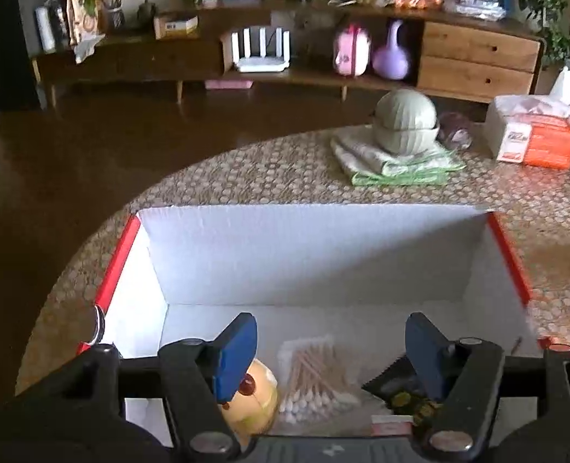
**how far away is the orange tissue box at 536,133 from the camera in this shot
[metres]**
0.502 metres

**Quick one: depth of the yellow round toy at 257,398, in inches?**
9.3 inches

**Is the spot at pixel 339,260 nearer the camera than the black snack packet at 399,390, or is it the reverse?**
the black snack packet at 399,390

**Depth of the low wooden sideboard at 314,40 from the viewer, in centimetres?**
184.1 centimetres

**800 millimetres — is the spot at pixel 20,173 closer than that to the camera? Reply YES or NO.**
NO

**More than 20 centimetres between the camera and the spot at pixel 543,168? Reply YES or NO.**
YES

